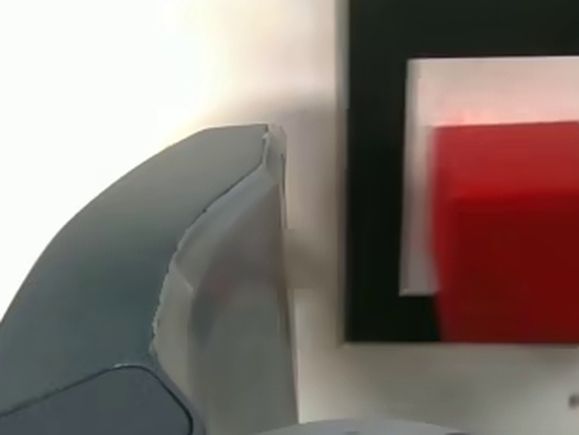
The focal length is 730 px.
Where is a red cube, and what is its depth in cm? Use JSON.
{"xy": [536, 207], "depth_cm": 15.9}
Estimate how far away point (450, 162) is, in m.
0.17
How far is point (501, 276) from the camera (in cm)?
16.7
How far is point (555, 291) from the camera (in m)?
0.17
